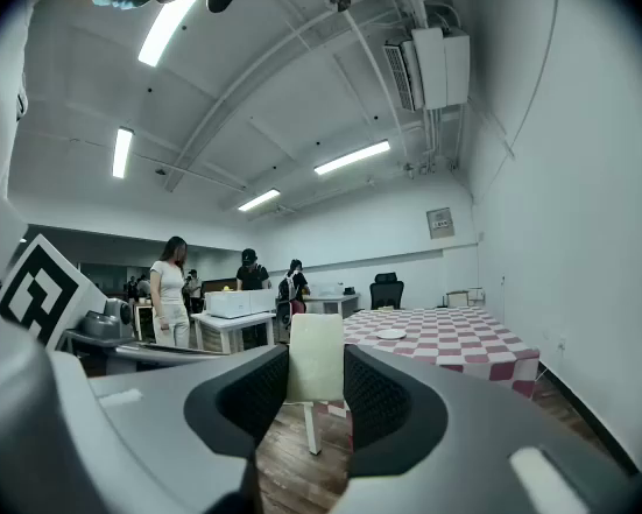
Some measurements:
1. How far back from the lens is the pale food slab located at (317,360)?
~0.10 m.
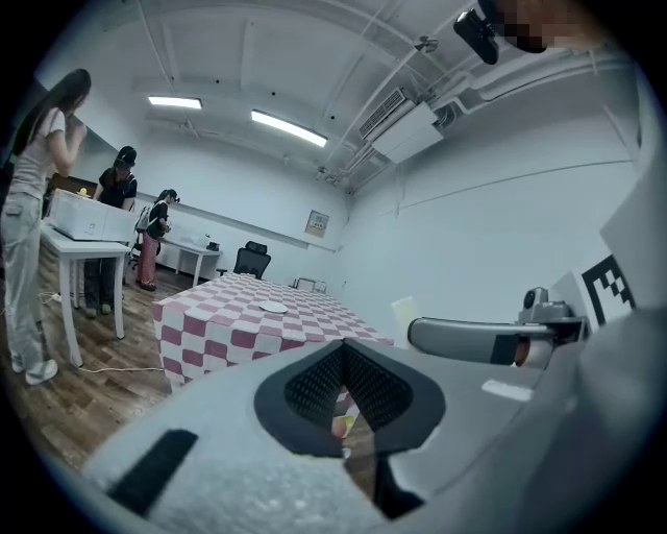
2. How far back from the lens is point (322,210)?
~3.58 m.
